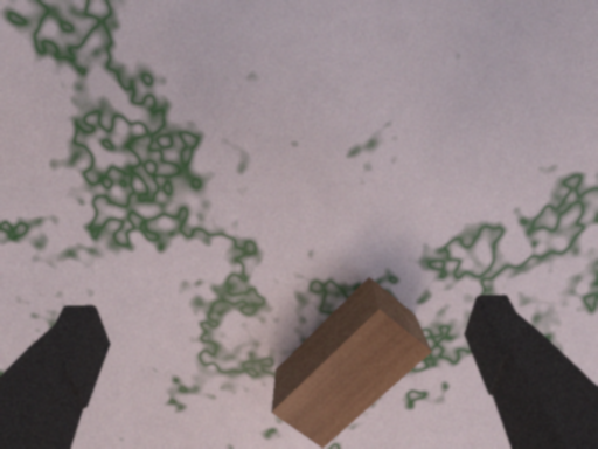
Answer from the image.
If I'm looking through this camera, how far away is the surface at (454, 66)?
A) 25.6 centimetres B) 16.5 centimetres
B
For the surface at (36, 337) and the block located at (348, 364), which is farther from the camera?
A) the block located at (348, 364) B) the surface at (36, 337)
B
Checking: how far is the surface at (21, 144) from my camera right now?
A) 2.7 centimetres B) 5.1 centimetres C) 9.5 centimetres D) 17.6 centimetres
D
